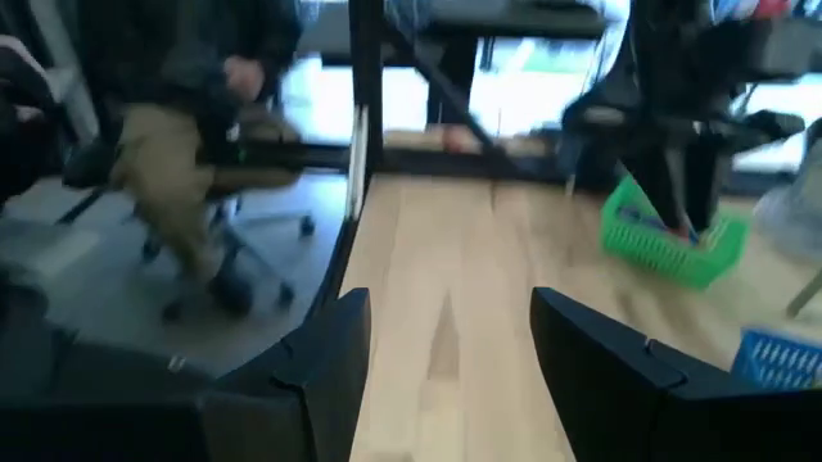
[request] Would you say the blue basket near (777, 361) is less than 0.22 metres from the gripper's fingertips? Return JSON.
[reply] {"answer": false}
